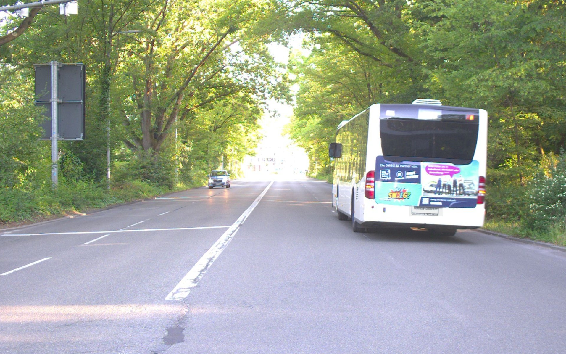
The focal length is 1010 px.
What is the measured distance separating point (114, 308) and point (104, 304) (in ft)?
1.30

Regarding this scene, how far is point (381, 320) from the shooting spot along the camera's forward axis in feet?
33.8

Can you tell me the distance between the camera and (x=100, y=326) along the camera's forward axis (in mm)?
9883

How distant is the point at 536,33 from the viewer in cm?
2906

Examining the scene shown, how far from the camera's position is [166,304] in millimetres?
11309

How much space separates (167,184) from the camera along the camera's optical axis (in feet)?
215

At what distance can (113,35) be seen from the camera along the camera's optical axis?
158 ft

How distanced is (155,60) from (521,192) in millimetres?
38548

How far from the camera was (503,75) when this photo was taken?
1032 inches

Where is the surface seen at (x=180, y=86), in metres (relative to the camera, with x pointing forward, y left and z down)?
(64.92, 6.55, -5.74)

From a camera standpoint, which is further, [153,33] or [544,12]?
[153,33]

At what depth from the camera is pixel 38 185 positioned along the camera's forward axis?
107ft

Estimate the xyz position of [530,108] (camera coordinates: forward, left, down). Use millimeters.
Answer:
(27037, -6597, -1808)

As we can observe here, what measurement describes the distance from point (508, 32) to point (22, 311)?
18856mm

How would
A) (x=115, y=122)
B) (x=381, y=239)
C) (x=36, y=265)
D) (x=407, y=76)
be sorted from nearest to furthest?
(x=36, y=265)
(x=381, y=239)
(x=407, y=76)
(x=115, y=122)

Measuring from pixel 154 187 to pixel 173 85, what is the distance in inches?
499

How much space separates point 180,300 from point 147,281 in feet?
7.66

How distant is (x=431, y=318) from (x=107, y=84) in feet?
149

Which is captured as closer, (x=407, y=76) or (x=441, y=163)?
(x=441, y=163)

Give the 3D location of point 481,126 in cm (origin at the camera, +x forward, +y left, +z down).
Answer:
(2040, -399, -101)

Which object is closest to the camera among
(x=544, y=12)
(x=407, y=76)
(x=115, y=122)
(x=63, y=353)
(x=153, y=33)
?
(x=63, y=353)

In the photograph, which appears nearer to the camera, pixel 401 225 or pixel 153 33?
pixel 401 225

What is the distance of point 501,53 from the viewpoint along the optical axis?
96.3 ft
